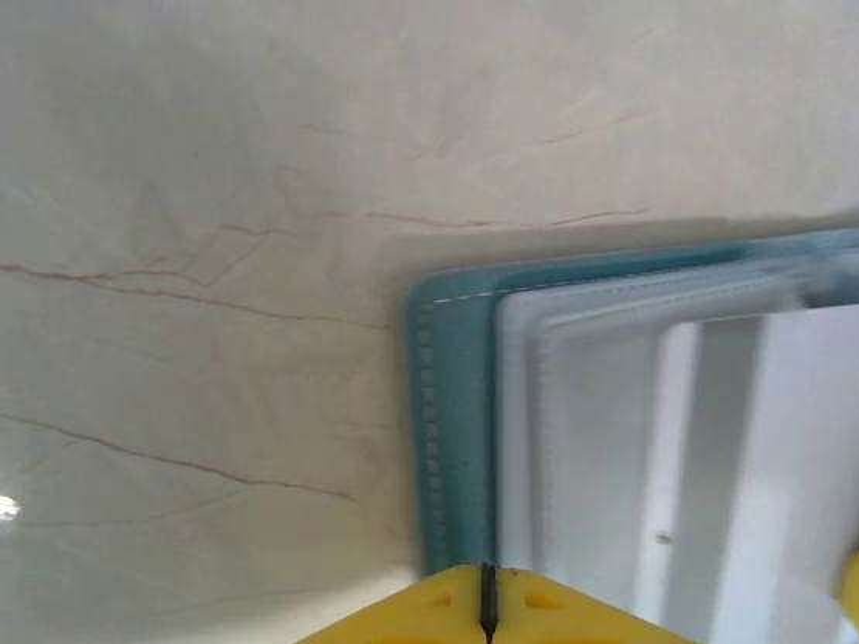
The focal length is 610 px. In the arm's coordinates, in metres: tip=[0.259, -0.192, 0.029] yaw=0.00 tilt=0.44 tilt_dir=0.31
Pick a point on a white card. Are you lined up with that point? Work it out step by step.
White card: at (813, 465)
Spot straight below the gripper: (464, 564)
Error right in the picture ≈ 0.070 m
Error up in the picture ≈ 0.008 m
Picture right, in the arm's axes = (cos(yaw), sin(yaw)) = (cos(0.00), sin(0.00)) = (1.000, 0.000)
Picture up, in the arm's axes = (-sin(yaw), cos(yaw)) = (0.000, 1.000)
Move = error right × picture right + error up × picture up = 0.070 × (1.000, 0.000) + 0.008 × (0.000, 1.000) = (0.070, 0.008) m
Goal = tip + move = (0.259, -0.192) + (0.070, 0.008) = (0.329, -0.184) m
Distance to move = √(0.070² + 0.008²) = 0.070 m
Lined up (within 0.02 m)? 0.070 ≥ 0.02, so no
